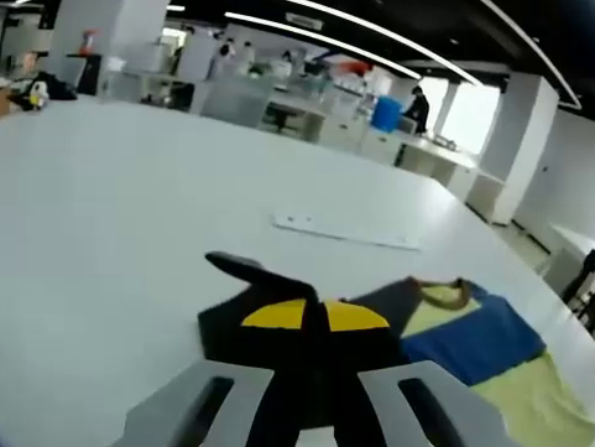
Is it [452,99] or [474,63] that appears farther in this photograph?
[452,99]

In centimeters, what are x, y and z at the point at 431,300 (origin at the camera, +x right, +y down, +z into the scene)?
(19.1, 11.8, 33.8)

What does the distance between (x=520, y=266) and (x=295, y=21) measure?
22.410 ft

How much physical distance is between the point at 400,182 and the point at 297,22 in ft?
20.897

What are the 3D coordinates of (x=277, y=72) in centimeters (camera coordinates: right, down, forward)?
(-48.0, -330.8, 512.0)

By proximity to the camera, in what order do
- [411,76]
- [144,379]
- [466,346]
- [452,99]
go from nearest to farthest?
[144,379] → [466,346] → [452,99] → [411,76]

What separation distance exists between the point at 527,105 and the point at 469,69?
2.017m

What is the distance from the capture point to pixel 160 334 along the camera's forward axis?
19.9 centimetres

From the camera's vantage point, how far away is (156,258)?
10.82 inches

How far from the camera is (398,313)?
0.991 ft

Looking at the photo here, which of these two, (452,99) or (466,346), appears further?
(452,99)

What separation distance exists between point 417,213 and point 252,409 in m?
0.676

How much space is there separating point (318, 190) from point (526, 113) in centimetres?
439.9

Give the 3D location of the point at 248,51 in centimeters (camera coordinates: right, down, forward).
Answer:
(-126.3, -407.0, 526.0)

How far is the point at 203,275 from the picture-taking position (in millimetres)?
280

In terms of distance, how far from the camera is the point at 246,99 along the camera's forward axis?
156.7cm

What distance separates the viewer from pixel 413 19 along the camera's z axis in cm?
308.2

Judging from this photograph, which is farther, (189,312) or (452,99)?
(452,99)

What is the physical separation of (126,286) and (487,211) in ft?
14.628

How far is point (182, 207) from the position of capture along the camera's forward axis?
375 mm

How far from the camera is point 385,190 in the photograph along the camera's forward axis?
72.5 cm

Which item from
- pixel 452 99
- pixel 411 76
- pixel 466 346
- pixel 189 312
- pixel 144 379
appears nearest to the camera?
pixel 144 379

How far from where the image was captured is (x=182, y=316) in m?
0.225
